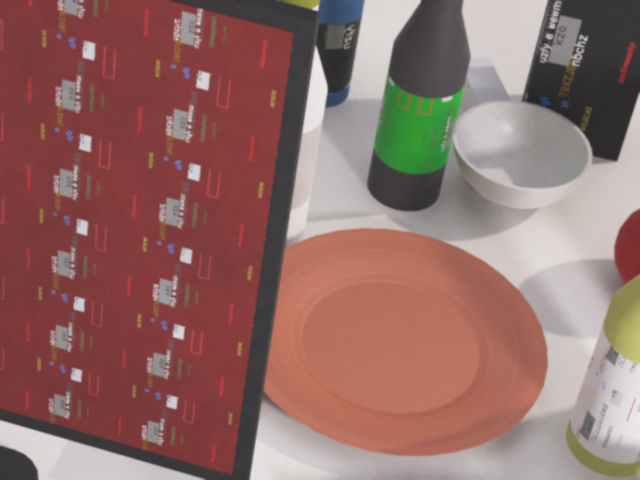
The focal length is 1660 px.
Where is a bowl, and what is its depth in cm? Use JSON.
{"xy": [520, 153], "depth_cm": 138.9}
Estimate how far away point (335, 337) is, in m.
1.210
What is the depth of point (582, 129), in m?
1.395
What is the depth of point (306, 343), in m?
1.202
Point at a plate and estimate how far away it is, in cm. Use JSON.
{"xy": [401, 343], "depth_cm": 121.4}
